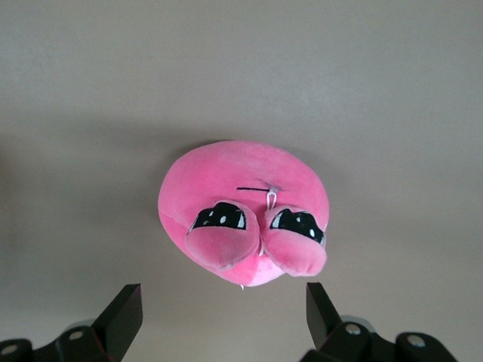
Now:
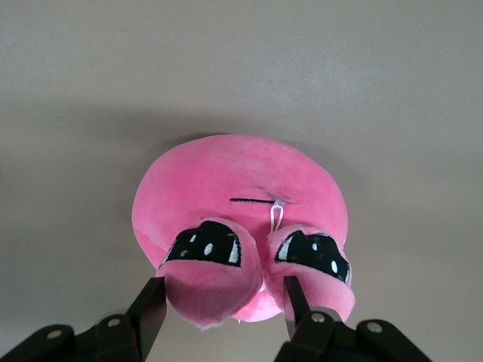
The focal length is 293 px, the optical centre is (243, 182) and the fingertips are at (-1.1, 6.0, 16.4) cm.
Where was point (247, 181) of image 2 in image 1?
[249, 175]
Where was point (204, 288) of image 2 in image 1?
[221, 243]
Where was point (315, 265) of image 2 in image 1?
[298, 231]
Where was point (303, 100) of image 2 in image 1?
[293, 113]
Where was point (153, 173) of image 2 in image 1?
[176, 170]
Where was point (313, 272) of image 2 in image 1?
[296, 235]
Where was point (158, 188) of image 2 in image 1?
[181, 181]
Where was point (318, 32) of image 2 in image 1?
[305, 59]
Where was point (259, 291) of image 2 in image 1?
[259, 255]
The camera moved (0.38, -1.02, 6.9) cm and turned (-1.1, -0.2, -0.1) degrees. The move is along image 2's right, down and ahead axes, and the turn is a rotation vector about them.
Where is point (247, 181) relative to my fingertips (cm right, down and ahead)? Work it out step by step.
Same point in image 1: (249, 175)
Lens distortion: small, but the point shifts too little to triangulate reliably
Estimated depth ≈ 19.9 cm
Right of the camera = (x - centre x) × depth / focal length = (247 - 243) × 19.9 / 293 = 0.3 cm
Down from the camera = (y - centre y) × depth / focal length = (181 - 182) × 19.9 / 293 = -0.1 cm
Offset = (right, down, depth) - fingertips = (0.3, -0.1, 19.9) - (-1.1, 6.0, 16.4) = (1.4, -6.1, 3.5) cm
Would the fingertips close on that exact spot? no
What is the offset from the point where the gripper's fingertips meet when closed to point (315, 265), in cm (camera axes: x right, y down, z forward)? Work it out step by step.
Same point in image 1: (298, 231)
Lens distortion: small
Corrected for the turn = (298, 231) rotated by (1.1, 0.2, 0.1) degrees = (299, 225)
Parallax in y = 225 - 265 = -40 px
Pixels from centre = 225 - 182 = 43 px
Depth = (focal length × move down - pixels from centre × move ahead) / parallax = (293 × (-1.02) - 43 × 6.9) / (-40) = (-298.86 - 296.7) / (-40) = -595.56 / (-40) = 14.9 cm
Right of the camera = (x - centre x) × depth / focal length = (315 - 243) × 14.9 / 293 = 3.7 cm
Down from the camera = (y - centre y) × depth / focal length = (265 - 182) × 14.9 / 293 = 4.2 cm
Offset = (right, down, depth) - fingertips = (3.7, 4.2, 14.9) - (-1.1, 6.0, 16.4) = (4.8, -1.8, -1.5) cm
Would the fingertips close on that exact spot? maybe
